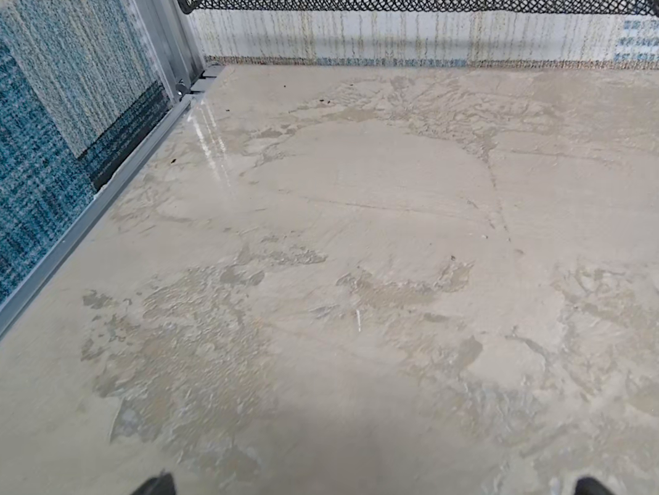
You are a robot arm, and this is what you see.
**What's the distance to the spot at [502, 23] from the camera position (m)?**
0.368

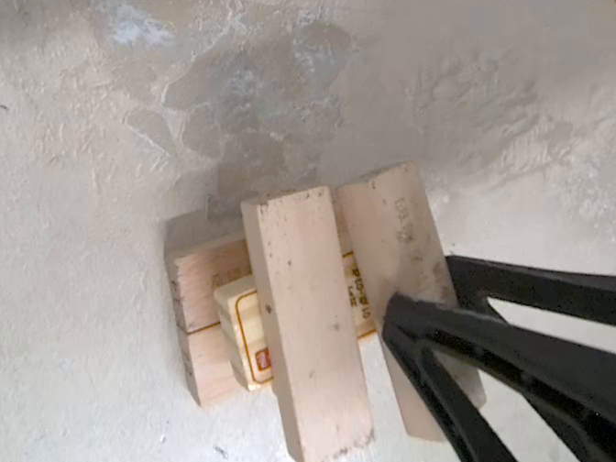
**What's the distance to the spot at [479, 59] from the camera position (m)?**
0.284

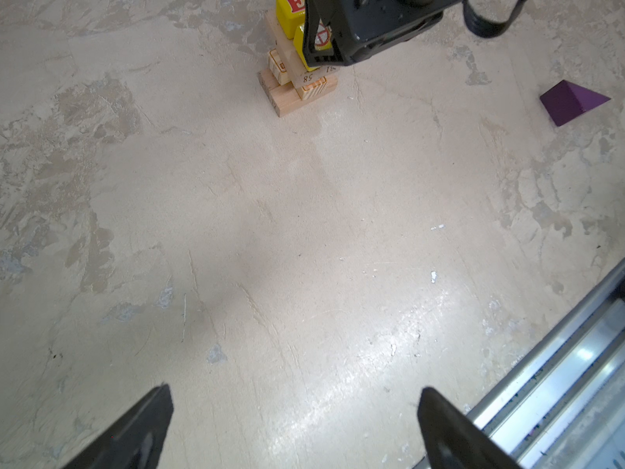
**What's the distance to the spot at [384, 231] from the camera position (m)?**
0.284

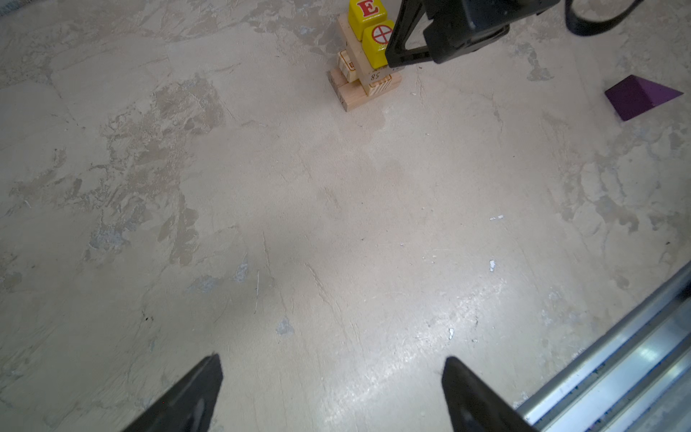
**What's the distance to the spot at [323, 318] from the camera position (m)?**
0.249

